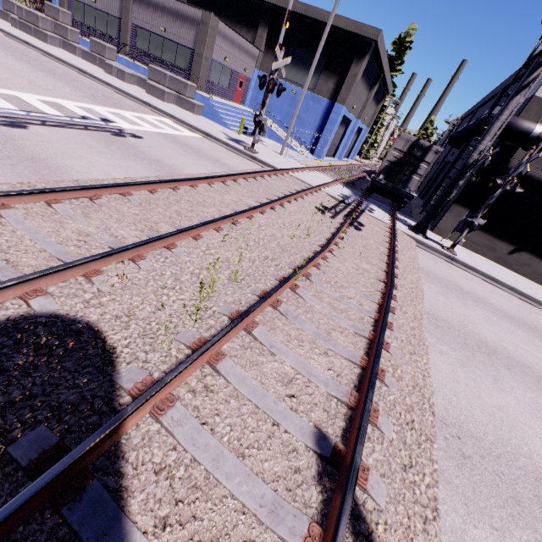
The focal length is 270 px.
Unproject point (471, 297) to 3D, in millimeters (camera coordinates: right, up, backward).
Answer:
(7373, -982, -9977)

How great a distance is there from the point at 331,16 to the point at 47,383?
21.1 metres

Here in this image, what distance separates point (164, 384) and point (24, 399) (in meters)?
1.23

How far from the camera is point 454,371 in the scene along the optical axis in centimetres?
567

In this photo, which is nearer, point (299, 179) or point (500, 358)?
point (500, 358)

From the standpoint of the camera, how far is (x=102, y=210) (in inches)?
215

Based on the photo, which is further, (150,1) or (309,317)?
(150,1)

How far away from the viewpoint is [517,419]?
5129 millimetres

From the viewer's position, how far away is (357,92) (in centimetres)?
2842

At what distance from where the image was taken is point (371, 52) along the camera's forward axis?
23.8 m

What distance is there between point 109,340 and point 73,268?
120 centimetres

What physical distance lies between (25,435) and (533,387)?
919cm

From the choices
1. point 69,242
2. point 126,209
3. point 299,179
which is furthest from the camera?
point 299,179

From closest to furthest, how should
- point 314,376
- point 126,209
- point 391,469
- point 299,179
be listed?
point 391,469 < point 314,376 < point 126,209 < point 299,179

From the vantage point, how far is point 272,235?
7730 mm

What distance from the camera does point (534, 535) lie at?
337 centimetres

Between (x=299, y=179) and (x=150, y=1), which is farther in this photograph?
(x=150, y=1)

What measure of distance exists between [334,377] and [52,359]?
11.7 ft

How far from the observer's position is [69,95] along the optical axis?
41.9 feet

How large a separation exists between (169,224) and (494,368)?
8.21 meters

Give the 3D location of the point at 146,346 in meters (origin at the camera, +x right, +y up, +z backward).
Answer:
(-1.55, -0.94, -3.38)

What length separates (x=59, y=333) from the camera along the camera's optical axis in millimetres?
3100

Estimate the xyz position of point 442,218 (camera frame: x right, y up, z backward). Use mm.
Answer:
(10125, 3125, -16000)
